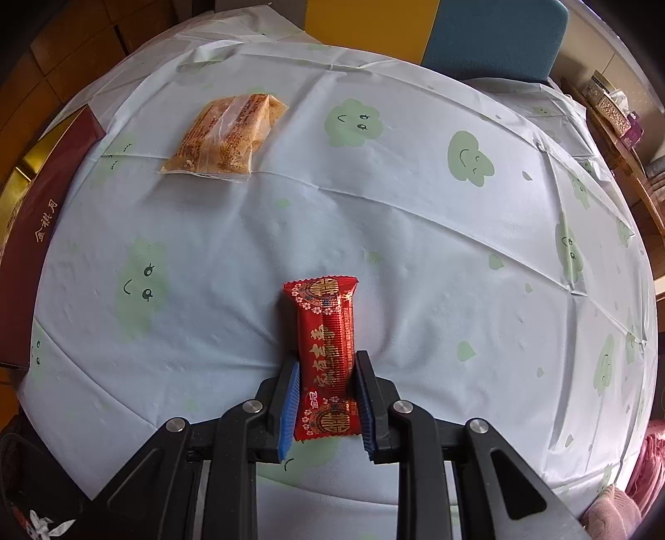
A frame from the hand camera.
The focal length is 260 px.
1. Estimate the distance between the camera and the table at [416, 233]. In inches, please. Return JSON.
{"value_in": 5.6}
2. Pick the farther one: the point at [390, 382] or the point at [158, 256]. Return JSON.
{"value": "point at [158, 256]"}
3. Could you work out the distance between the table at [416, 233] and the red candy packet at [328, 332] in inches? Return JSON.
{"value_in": 3.2}
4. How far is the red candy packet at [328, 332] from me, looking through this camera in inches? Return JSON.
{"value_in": 4.4}
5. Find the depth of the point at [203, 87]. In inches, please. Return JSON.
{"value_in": 7.0}
